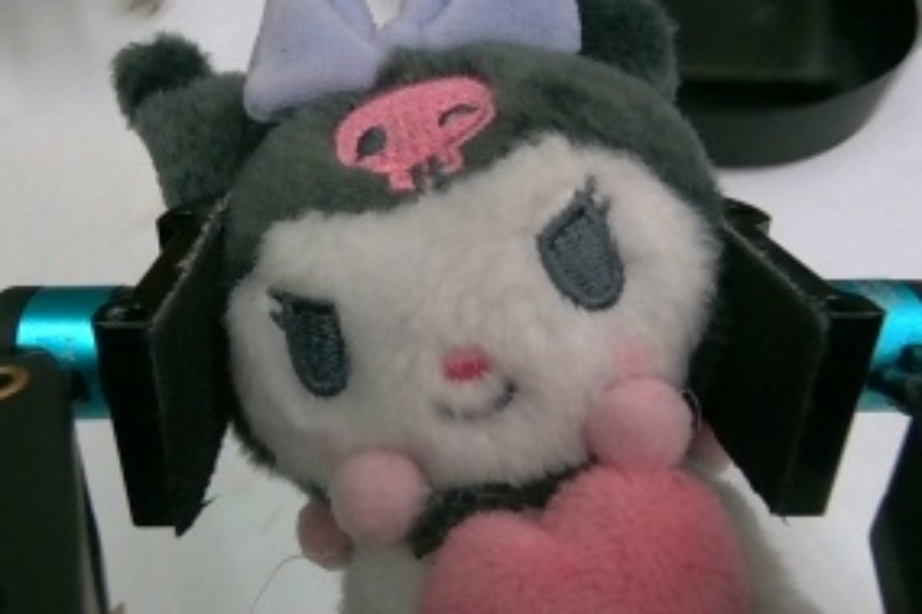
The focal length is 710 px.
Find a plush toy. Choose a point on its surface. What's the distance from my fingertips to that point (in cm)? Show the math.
Where the fingertips would meet: at (454, 320), depth ≈ 11.2 cm
Plush toy: at (449, 157), depth ≈ 8.5 cm
Ahead = object depth - fingertip depth = 8.5 - 11.2 = -2.7 cm
Right of the fingertips ≈ -0.3 cm
Down from the fingertips ≈ -2.1 cm
Total distance = √(ahead² + right² + down²) = √((-2.7)² + (-0.3)² + (-2.1)²) = 3.4 cm
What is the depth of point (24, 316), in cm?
8.4
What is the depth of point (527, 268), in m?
0.080
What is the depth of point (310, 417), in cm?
8.5
